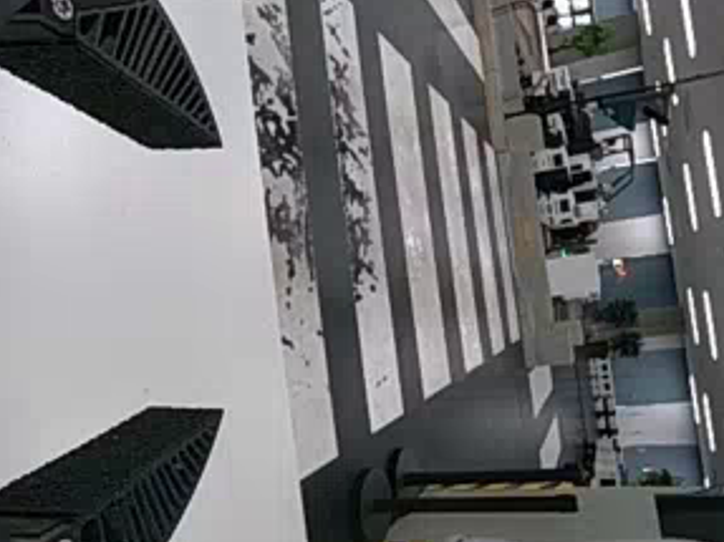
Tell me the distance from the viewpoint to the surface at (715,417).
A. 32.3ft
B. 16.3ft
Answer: A
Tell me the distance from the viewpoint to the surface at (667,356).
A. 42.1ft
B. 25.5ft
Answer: A
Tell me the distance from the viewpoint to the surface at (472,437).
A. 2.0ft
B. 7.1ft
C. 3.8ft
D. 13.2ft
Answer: D
